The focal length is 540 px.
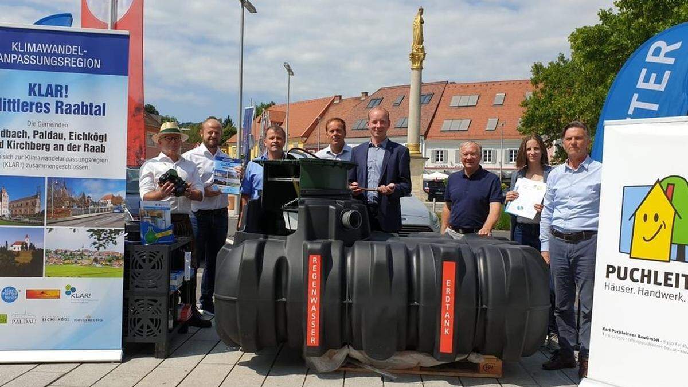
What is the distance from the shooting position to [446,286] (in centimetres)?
361

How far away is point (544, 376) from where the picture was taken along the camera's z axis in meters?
4.07

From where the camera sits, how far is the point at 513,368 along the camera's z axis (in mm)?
4207

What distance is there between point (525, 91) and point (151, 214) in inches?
1938

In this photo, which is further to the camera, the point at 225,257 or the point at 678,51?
the point at 678,51

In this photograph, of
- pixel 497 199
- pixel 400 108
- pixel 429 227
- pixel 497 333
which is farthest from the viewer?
pixel 400 108

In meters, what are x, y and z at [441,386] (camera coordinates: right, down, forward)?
(0.68, 1.35, 3.78)

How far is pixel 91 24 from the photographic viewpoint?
6453mm

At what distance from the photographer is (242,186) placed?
5410 mm

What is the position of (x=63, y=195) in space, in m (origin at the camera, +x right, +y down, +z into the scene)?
(-2.06, 0.01, 3.97)

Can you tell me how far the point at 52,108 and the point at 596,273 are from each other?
4030 millimetres

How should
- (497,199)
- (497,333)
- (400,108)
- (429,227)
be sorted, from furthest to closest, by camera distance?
(400,108) > (429,227) > (497,199) > (497,333)

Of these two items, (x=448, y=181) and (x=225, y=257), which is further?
(x=448, y=181)

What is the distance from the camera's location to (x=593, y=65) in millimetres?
18750

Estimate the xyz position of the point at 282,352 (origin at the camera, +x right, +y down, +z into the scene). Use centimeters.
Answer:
(-50, 130, 441)

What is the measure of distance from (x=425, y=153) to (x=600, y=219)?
47.0m

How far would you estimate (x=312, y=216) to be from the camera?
387 centimetres

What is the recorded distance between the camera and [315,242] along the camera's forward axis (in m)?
3.73

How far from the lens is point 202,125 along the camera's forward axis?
5539mm

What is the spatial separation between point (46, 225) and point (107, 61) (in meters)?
1.28

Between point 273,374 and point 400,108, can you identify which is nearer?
point 273,374

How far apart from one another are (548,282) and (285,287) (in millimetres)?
1858

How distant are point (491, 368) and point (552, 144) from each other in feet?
104
